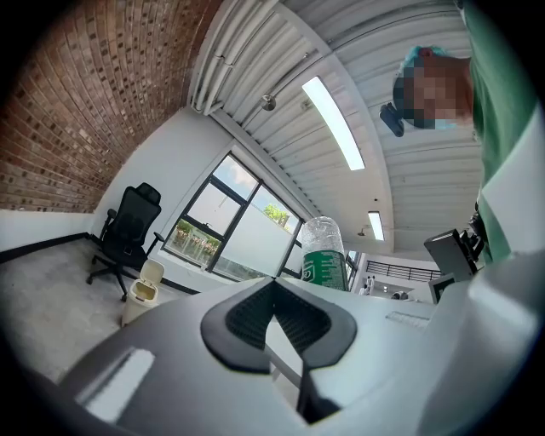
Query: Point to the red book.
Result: I don't see a red book.
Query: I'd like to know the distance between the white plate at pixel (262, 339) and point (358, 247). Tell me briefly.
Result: I can't find the white plate in this picture.
